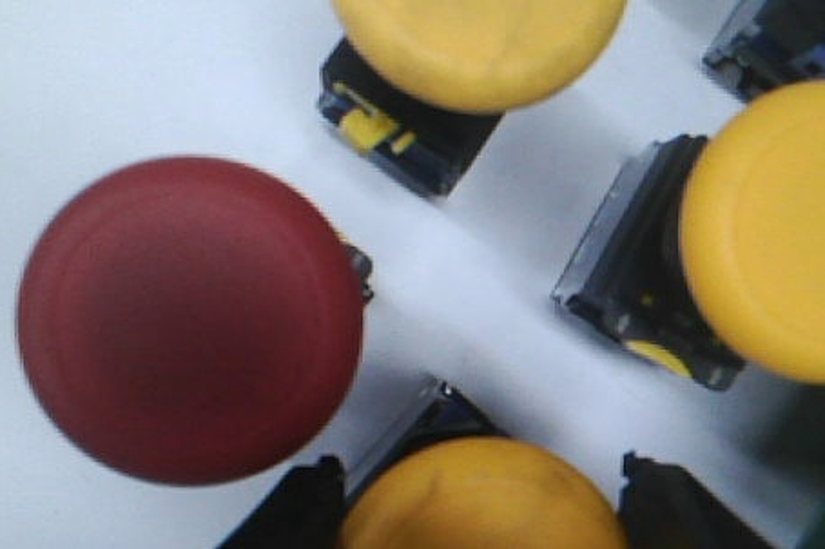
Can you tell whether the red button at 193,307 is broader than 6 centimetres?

no

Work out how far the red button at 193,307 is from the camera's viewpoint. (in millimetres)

101

